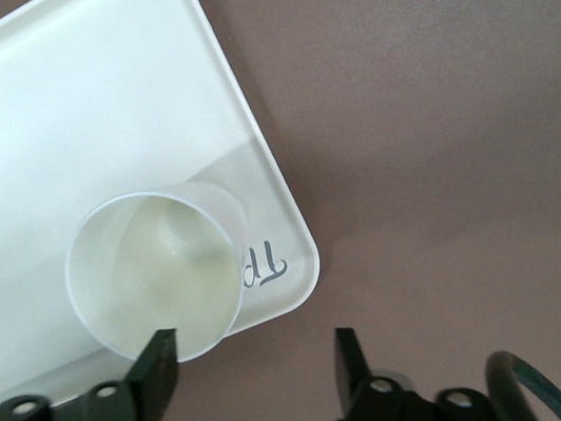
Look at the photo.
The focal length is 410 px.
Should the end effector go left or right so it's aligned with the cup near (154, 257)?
Left
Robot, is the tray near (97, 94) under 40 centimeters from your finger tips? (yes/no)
Yes
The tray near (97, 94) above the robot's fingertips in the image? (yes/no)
Yes
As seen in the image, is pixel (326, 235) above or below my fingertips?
Above
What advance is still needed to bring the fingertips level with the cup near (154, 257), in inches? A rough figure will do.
3 inches
